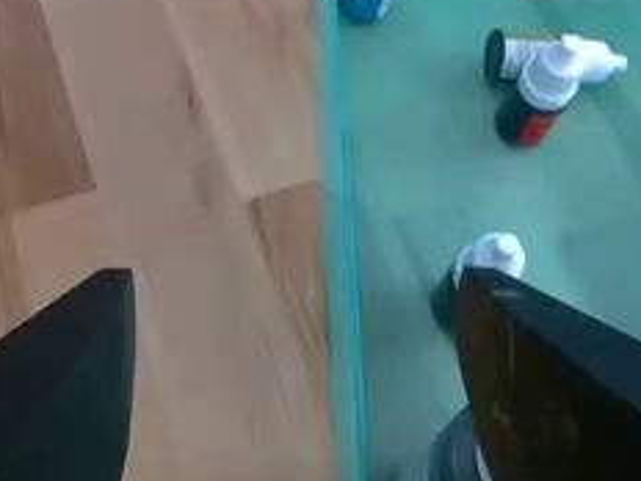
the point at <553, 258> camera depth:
31 cm.
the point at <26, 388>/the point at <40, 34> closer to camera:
The point at <26, 388>.
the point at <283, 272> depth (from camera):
29 cm.
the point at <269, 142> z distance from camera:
31 cm.
